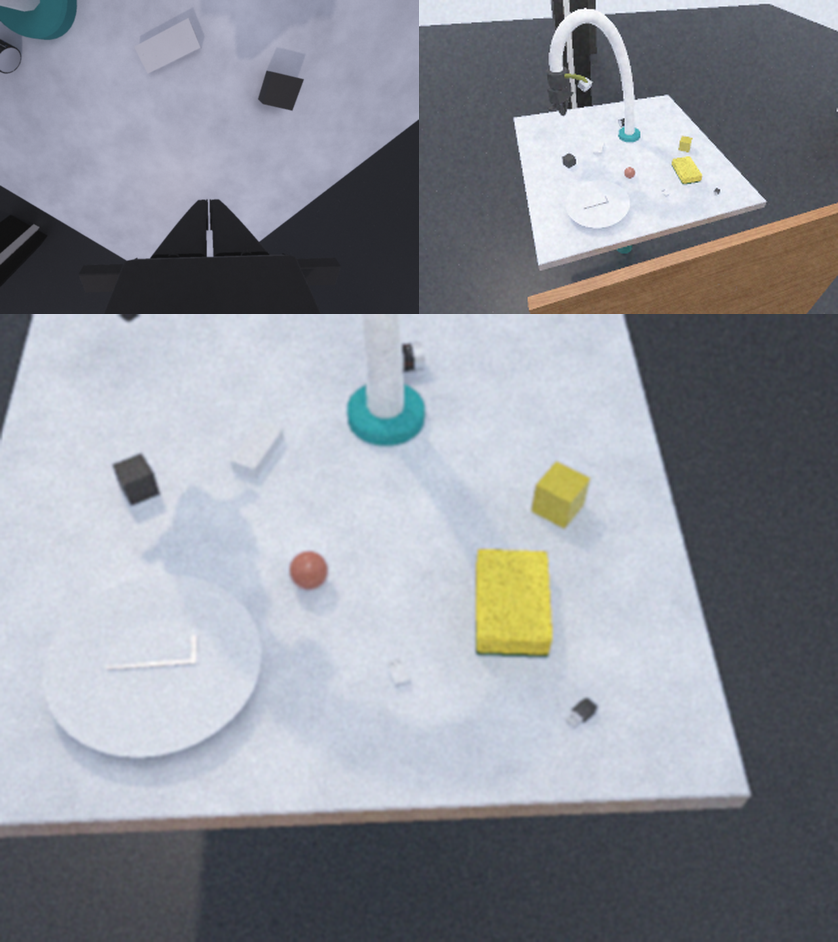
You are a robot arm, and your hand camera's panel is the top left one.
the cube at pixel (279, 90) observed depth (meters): 0.237
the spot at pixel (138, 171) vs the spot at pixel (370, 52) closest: spot at pixel (370, 52)
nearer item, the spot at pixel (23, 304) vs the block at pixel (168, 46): block at pixel (168, 46)
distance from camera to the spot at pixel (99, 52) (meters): 0.260
